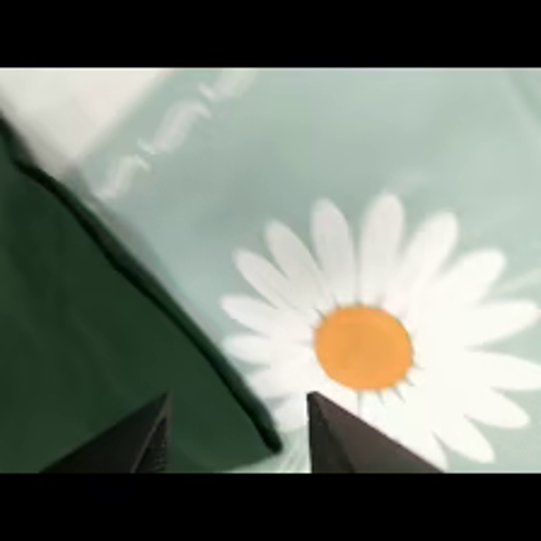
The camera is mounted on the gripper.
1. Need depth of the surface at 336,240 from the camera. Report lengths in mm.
214 millimeters
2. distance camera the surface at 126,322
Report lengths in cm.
28.1 centimeters
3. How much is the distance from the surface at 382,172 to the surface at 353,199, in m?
0.014 meters
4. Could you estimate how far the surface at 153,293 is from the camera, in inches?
10.6 inches
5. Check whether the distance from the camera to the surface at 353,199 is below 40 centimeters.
Yep
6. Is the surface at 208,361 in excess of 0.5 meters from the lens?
Nope
